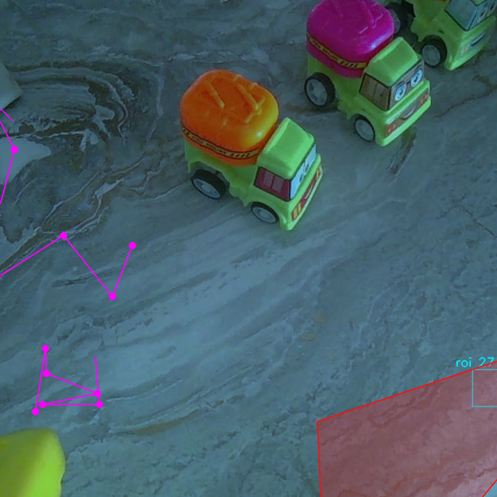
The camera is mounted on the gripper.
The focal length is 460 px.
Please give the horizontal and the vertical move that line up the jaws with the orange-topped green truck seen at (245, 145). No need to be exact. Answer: 0.01 m left, then 0.05 m up
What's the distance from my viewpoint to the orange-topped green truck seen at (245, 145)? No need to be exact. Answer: Around 0.14 m
